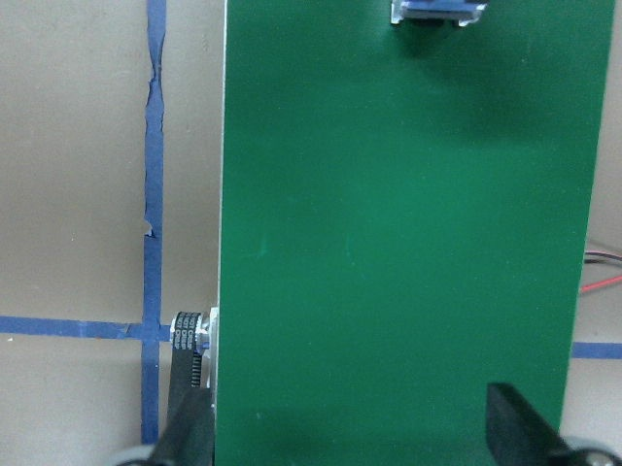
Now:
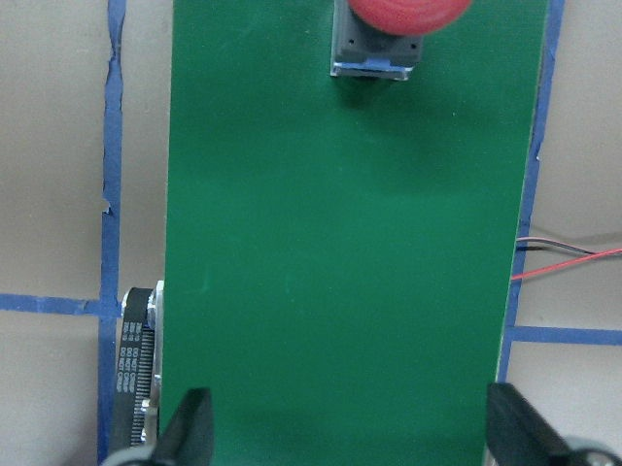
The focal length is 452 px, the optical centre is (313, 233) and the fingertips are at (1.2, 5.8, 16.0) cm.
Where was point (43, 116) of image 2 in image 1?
[84, 140]
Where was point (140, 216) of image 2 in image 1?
[182, 237]
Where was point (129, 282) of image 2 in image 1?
[172, 305]
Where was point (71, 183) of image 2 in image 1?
[113, 206]
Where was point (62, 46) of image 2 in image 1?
[103, 67]
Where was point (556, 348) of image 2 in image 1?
[612, 364]
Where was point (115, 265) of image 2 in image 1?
[157, 288]
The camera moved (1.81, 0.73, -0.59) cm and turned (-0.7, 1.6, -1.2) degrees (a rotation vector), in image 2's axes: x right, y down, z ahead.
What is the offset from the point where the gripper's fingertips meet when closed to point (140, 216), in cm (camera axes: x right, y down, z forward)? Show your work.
Match in image 1: (182, 237)
Lens distortion: small
Without the rotation = (182, 237) rotated by (0.7, -1.6, 1.2) degrees = (168, 229)
Parallax in x = 168 - 140 = 28 px
Pixels from centre = 168 - 313 = -145 px
Depth = (focal length * move right - pixels from centre * move ahead) / parallax = (452 * 1.81 - (-145) * (-0.59)) / 28 = (818.12 - 85.55) / 28 = 732.57 / 28 = 26.2 cm
Right of the camera = (x - centre x) * depth / focal length = (140 - 313) * 26.2 / 452 = -10.0 cm
Down from the camera = (y - centre y) * depth / focal length = (216 - 233) * 26.2 / 452 = -1.0 cm
From the fingertips = (right, down, depth) - fingertips = (-10.0, -1.0, 26.2) - (1.2, 5.8, 16.0) = (-11.2, -6.8, 10.2) cm
Would the fingertips close on that exact spot? no
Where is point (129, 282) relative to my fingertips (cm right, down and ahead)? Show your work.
Match in image 1: (172, 305)
Lens distortion: small
Without the rotation = (172, 305) rotated by (0.7, -1.6, 1.2) degrees = (157, 297)
Parallax in x = 157 - 129 = 28 px
Pixels from centre = 157 - 313 = -156 px
Depth = (focal length * move right - pixels from centre * move ahead) / parallax = (452 * 1.81 - (-156) * (-0.59)) / 28 = (818.12 - 92.04) / 28 = 726.08 / 28 = 25.9 cm
Right of the camera = (x - centre x) * depth / focal length = (129 - 313) * 25.9 / 452 = -10.5 cm
Down from the camera = (y - centre y) * depth / focal length = (282 - 233) * 25.9 / 452 = 2.8 cm
From the fingertips = (right, down, depth) - fingertips = (-10.5, 2.8, 25.9) - (1.2, 5.8, 16.0) = (-11.7, -3.0, 9.9) cm
Would the fingertips close on that exact spot? no
